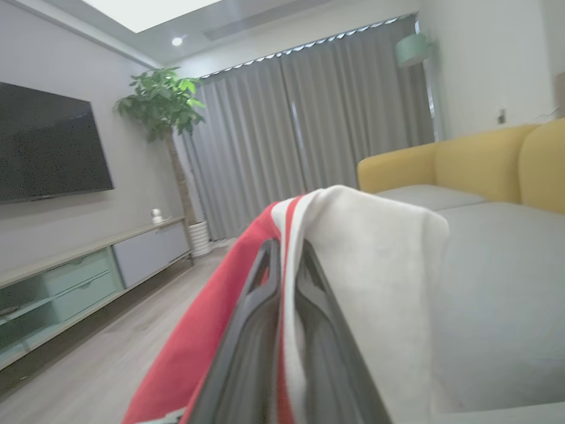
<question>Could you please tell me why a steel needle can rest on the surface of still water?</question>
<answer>Surface tension makes the water's surface act like a stretched skin that can support the needle.</answer>
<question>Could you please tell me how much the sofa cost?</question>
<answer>Sorry, the photo can't show that.</answer>
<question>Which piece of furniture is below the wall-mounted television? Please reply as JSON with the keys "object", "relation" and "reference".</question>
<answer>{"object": "low cabinet", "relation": "below", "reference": "television"}</answer>
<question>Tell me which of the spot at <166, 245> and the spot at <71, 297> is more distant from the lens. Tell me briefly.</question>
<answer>My answer is the spot at <166, 245>.</answer>
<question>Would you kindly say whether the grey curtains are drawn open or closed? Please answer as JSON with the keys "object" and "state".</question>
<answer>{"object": "grey curtains", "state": "closed"}</answer>
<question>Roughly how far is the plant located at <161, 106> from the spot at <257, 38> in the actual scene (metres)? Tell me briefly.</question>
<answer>Roughly 1.47m.</answer>
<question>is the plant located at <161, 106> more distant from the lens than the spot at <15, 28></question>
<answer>Yes</answer>
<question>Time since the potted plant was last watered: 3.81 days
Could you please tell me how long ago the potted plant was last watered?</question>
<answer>The potted plant was last watered 3.81 days ago.</answer>
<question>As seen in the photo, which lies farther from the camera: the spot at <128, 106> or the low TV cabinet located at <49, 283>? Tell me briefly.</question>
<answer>the spot at <128, 106></answer>
